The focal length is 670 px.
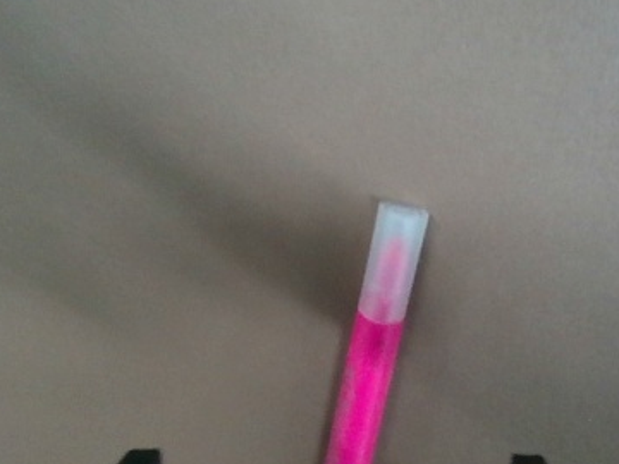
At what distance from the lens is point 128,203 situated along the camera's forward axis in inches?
8.58

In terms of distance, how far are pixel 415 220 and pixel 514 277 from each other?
3.6 centimetres

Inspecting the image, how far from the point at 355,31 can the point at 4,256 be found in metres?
0.138

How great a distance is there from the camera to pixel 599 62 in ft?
0.590

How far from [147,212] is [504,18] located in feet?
0.404

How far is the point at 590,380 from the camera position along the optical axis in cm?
20.7

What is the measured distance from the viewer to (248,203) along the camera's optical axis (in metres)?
0.211

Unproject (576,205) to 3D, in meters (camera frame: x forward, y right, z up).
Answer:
(0.192, 0.080, 0.008)

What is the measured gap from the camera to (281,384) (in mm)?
228

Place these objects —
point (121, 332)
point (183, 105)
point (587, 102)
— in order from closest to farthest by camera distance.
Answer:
point (587, 102) → point (183, 105) → point (121, 332)

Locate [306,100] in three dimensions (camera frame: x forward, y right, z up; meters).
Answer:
(0.198, 0.000, 0.039)

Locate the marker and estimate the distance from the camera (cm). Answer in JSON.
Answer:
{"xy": [368, 390], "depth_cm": 21.4}

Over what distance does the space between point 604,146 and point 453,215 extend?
0.048 m

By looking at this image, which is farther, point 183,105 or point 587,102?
point 183,105

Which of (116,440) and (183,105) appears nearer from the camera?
(183,105)

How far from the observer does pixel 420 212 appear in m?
0.200

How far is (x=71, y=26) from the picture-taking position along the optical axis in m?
0.205

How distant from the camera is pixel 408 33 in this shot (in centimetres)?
18.7
